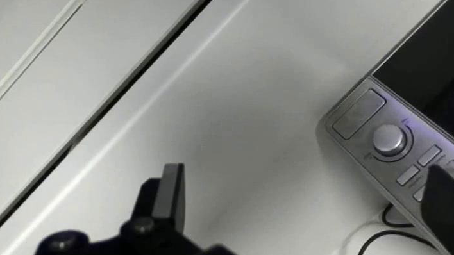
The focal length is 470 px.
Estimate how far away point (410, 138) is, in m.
0.457
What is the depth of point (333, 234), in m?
0.771
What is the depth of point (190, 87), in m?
0.419
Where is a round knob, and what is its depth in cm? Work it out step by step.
Pixel: (388, 136)
Opposite edges: (372, 140), (406, 140)
Size in pixels = 406 - 372 = 34 px
Real size ≈ 3.2 cm
Depth = focal length * real size / size in pixels = 470 * 3.2 / 34 = 44.2 cm
